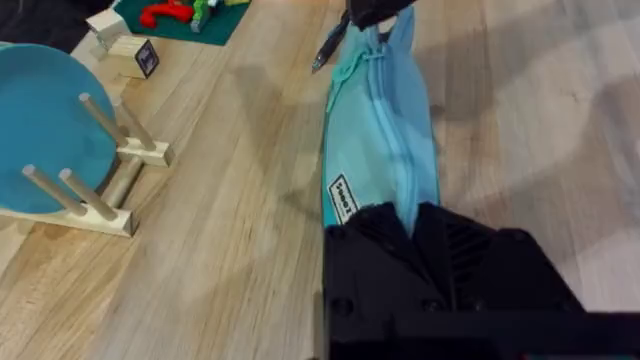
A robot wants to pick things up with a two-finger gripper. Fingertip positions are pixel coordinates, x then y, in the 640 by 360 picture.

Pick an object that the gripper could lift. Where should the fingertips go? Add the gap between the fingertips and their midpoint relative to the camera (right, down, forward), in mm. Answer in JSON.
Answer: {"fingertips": [[104, 65], [167, 68]], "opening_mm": 67, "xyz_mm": [-187, -121, 376]}

